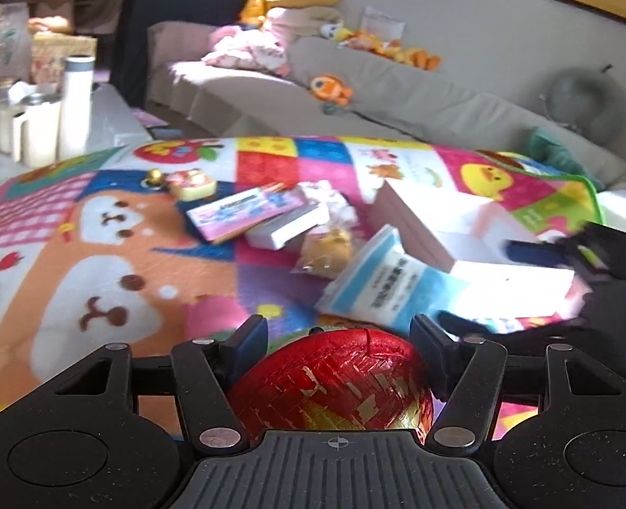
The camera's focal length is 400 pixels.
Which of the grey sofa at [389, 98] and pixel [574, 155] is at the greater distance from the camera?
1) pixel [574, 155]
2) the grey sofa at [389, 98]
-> 2
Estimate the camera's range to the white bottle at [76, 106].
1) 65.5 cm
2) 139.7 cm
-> 1
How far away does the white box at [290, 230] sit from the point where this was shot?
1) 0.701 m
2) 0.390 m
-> 2
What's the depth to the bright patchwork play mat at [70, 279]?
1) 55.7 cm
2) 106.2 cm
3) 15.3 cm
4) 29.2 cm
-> 4
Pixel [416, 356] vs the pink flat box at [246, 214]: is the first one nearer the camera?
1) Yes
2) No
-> 1
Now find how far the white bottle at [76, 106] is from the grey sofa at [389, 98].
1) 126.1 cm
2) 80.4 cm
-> 1
